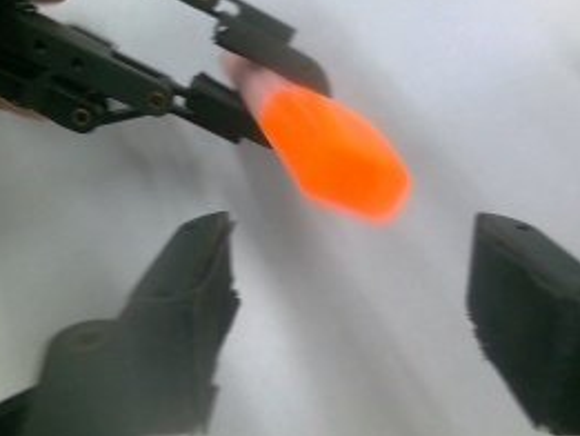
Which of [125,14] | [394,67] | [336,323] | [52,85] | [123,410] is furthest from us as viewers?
[125,14]

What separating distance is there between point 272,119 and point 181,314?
0.241 feet

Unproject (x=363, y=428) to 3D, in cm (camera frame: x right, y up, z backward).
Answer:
(2.3, -6.6, -15.0)

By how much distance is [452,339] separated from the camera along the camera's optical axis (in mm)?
159

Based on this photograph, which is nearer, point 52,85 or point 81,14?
point 52,85

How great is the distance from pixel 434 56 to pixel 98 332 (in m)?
0.195

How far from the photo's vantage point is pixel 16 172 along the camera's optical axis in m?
0.220

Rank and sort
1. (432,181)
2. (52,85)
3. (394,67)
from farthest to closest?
1. (394,67)
2. (432,181)
3. (52,85)

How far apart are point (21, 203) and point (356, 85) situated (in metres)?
0.155

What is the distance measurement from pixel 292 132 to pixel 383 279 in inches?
2.96

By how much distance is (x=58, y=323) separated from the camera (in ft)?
0.600

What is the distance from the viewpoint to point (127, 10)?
0.858 ft

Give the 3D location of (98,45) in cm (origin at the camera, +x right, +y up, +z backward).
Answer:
(-5.7, 5.1, -14.6)

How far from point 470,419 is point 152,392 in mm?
111

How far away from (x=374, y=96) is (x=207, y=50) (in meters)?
0.087

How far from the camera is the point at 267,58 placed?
14.7cm

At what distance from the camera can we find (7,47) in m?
0.135

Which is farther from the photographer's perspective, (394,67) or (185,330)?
(394,67)

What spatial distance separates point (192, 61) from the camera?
0.776 feet

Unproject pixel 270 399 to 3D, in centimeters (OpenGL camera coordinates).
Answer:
(-0.6, -5.9, -15.9)

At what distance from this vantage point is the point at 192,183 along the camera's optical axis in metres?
0.203

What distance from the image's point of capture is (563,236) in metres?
0.169

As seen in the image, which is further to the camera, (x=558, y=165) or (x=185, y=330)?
(x=558, y=165)
